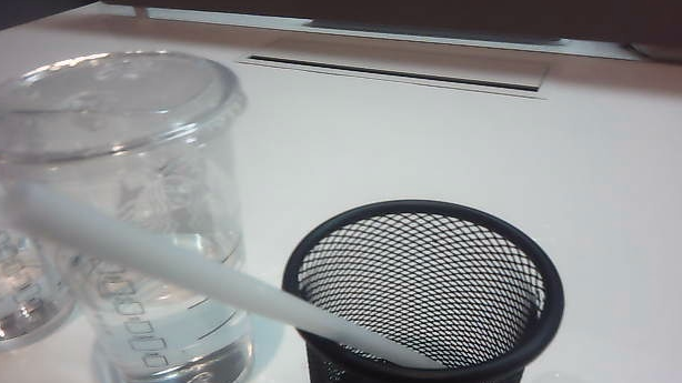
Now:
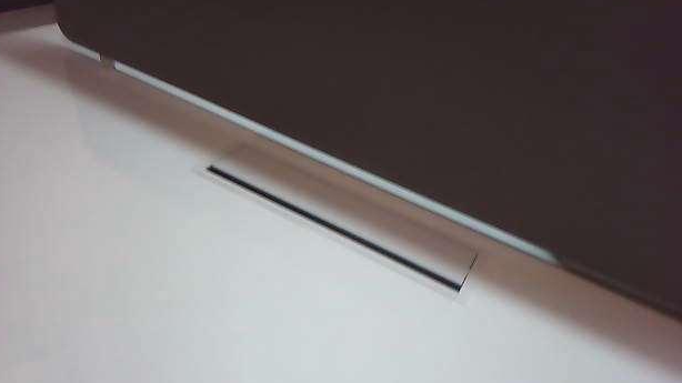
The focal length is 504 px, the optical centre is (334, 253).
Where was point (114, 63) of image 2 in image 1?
[149, 12]
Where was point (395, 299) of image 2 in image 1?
[468, 107]
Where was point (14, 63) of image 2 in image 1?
[58, 30]
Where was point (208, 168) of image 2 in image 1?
[249, 57]
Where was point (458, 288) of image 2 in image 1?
[535, 90]
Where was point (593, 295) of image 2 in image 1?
out of view
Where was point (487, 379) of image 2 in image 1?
[590, 143]
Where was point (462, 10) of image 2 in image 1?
out of view
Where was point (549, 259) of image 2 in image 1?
[632, 57]
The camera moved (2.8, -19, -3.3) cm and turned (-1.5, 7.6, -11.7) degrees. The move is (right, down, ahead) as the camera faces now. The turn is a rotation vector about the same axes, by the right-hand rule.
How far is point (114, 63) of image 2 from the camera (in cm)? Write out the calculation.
In image 1: (149, 12)
Lens distortion: small
Corrected for the turn = (149, 12) rotated by (1.5, -7.6, 11.7) degrees = (125, -60)
Parallax in y = -60 - 63 = -123 px
Pixels from centre = -60 - 253 = -313 px
Depth = (focal length * move down - pixels from centre * move ahead) / parallax = (504 * (-19) - (-313) * (-3.3)) / (-123) = (-9576 - 1032.9) / (-123) = -10608.9 / (-123) = 86.3 cm
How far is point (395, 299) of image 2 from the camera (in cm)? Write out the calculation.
In image 1: (468, 107)
Lens distortion: small
Corrected for the turn = (468, 107) rotated by (1.5, -7.6, 11.7) degrees = (427, 120)
Parallax in y = 120 - 299 = -179 px
Pixels from centre = 120 - 253 = -133 px
Depth = (focal length * move down - pixels from centre * move ahead) / parallax = (504 * (-19) - (-133) * (-3.3)) / (-179) = (-9576 - 438.9) / (-179) = -10014.9 / (-179) = 55.9 cm
